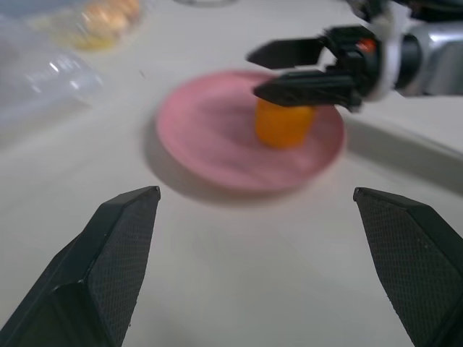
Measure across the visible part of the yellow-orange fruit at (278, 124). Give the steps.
Real size ≈ 5.5 cm
Endpoints: (254, 121), (308, 129)
Apparent size = √((308 - 254)² + (129 - 121)²) = 55 px
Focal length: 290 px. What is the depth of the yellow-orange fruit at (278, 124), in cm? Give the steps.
Depth = focal length × real size / apparent size = 290 × 5.5 / 55 = 29.0 cm
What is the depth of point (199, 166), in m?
0.275
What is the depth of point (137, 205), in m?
0.081
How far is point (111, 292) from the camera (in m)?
0.064
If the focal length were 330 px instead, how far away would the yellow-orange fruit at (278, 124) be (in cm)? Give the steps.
Depth = focal length × real size / apparent size = 330 × 5.5 / 55 = 33.0 cm
